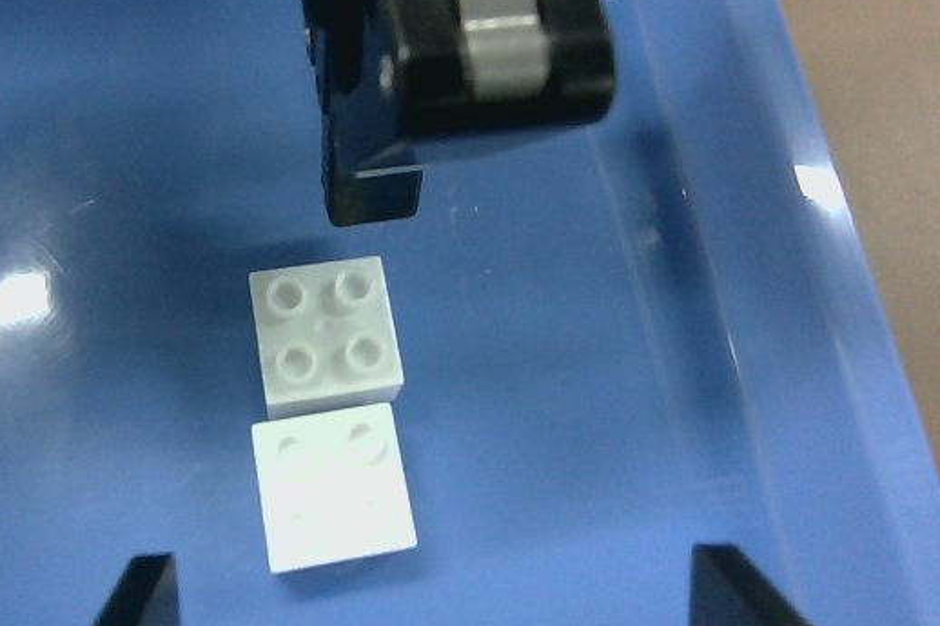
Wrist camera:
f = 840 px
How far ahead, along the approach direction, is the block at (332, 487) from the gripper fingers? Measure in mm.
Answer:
roughly 26 mm
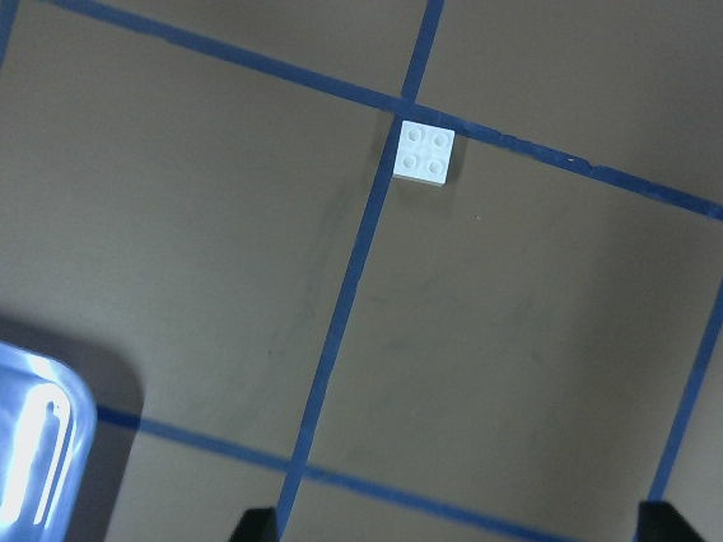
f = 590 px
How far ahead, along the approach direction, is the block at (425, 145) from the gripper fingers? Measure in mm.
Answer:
roughly 210 mm
